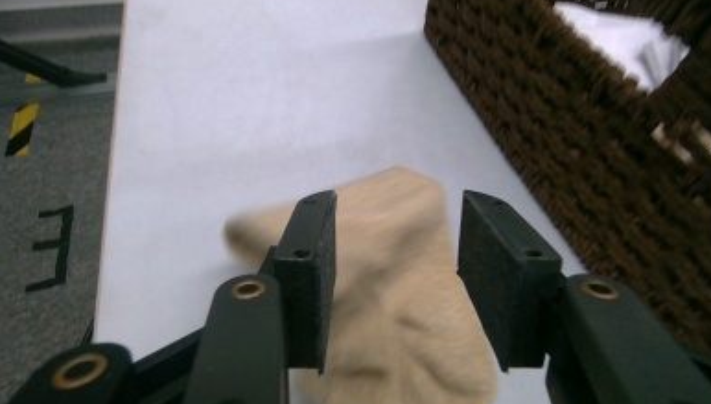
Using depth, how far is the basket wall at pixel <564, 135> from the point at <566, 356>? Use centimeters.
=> approx. 13.7 cm
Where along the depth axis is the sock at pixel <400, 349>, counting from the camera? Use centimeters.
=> approx. 15.6 cm
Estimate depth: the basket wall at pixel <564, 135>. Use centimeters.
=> approx. 17.8 cm
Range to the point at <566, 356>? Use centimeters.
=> approx. 6.7 cm
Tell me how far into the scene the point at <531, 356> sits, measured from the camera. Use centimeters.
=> approx. 7.7 cm
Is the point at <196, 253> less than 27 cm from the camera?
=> yes
